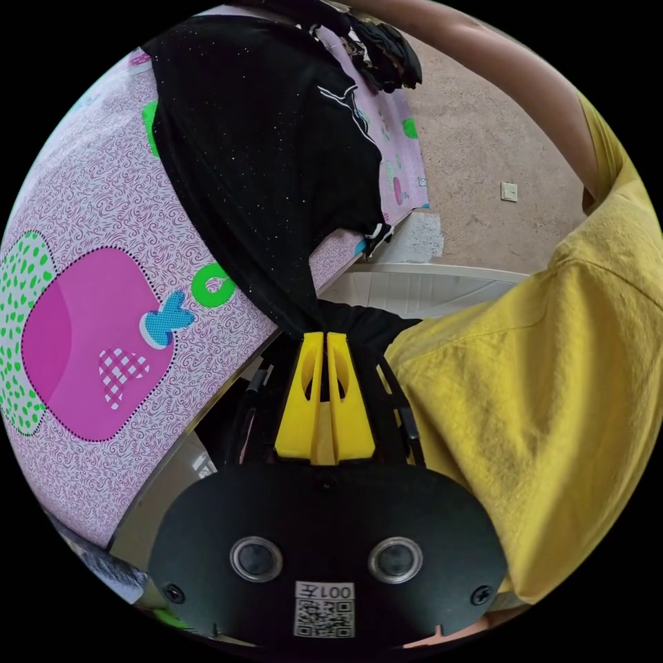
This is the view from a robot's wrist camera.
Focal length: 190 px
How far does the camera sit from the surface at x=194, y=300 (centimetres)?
Around 15.1 centimetres.
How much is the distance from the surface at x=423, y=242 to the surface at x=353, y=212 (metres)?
Roughly 0.952 metres.
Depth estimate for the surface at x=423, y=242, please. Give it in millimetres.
The surface at x=423, y=242 sits about 1062 millimetres away.
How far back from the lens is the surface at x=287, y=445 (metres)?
The camera is 0.062 metres from the surface at x=287, y=445.
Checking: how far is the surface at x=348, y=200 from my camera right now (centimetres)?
Its depth is about 32.0 centimetres.
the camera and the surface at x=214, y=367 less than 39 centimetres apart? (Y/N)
Y
